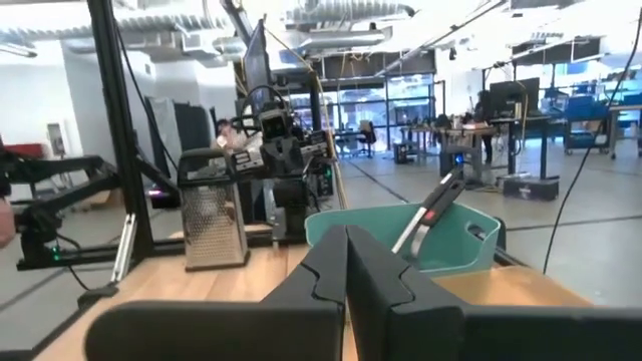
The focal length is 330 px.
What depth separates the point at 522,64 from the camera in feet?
17.228

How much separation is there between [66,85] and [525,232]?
5323 millimetres

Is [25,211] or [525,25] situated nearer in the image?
[25,211]

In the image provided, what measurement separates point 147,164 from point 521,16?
6.039 metres

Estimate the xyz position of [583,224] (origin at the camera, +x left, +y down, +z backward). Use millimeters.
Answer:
(-2388, 374, -2893)

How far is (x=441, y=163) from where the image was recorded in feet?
16.696

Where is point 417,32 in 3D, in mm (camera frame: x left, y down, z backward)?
(-1584, -2384, -5132)

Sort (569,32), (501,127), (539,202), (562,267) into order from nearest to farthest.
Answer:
(562,267), (539,202), (501,127), (569,32)

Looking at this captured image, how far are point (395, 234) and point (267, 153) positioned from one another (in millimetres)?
273

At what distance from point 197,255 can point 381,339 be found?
0.664 m

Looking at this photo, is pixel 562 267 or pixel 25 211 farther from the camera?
pixel 562 267

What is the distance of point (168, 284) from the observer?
60.7cm

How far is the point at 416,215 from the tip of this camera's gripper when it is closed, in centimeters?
48.7

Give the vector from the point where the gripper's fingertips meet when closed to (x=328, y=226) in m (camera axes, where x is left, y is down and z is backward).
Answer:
(-0.008, 0.059, -0.467)

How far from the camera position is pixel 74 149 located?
4.046 metres

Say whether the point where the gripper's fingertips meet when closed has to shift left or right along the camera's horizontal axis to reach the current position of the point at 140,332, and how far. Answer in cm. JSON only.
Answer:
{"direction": "left", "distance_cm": 3.0}

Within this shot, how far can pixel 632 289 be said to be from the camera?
188.8 centimetres

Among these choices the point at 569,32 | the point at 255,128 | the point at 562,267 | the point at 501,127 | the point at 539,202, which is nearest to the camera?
the point at 255,128

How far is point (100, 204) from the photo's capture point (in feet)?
13.099

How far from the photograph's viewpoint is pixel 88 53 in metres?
4.196

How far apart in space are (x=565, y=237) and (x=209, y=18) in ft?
14.555

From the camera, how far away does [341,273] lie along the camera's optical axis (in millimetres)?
71

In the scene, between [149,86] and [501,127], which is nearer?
[501,127]

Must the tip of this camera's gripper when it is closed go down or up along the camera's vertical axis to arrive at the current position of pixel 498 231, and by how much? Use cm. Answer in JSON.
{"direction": "down", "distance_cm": 4.7}

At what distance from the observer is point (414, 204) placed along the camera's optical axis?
1.952 feet

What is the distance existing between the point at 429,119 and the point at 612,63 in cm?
285.6

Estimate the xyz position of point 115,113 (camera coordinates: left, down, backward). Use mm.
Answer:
(433, -147, -690)
